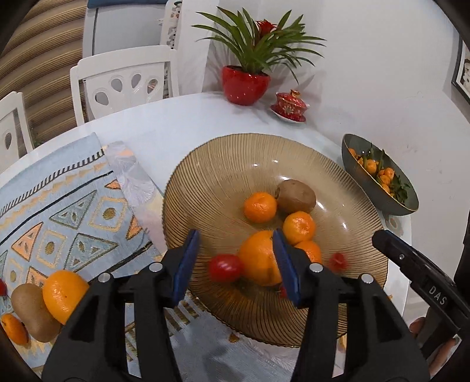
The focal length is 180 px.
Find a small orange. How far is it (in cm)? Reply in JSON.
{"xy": [260, 207], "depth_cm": 22.0}
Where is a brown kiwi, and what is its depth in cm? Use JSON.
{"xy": [294, 197], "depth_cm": 22.5}
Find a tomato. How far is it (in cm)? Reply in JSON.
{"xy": [226, 268], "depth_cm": 14.1}
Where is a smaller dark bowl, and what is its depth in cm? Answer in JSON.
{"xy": [381, 199], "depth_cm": 26.7}
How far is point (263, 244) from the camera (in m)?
0.161
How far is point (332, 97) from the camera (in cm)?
45.6
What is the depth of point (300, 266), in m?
0.078
